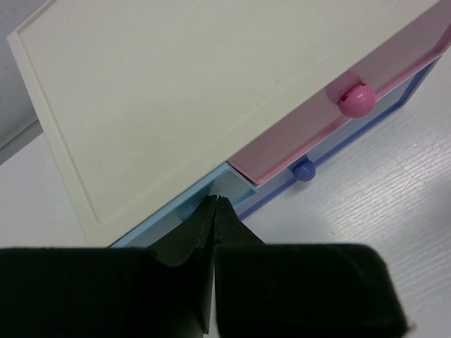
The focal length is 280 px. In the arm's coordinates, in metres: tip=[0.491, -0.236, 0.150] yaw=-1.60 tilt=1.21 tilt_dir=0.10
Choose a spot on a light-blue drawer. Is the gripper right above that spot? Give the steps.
Light-blue drawer: at (180, 211)
Spot straight below the gripper: (215, 203)
Error right in the picture ≈ -0.013 m
Error up in the picture ≈ -0.006 m
Picture right, in the arm's axes = (cos(yaw), sin(yaw)) = (cos(-1.60), sin(-1.60)) = (-0.029, -1.000)
Picture up, in the arm's axes = (-sin(yaw), cos(yaw)) = (1.000, -0.029)
Move = error right · picture right + error up · picture up = -0.013 · (-0.029, -1.000) + (-0.006) · (1.000, -0.029) = (-0.006, 0.013) m
Target = tip + move = (0.491, -0.236) + (-0.006, 0.013) = (0.485, -0.223) m
Distance to move = √((-0.006)² + 0.013²) = 0.014 m
Lined up (within 0.02 m)? 0.014 < 0.02, so yes
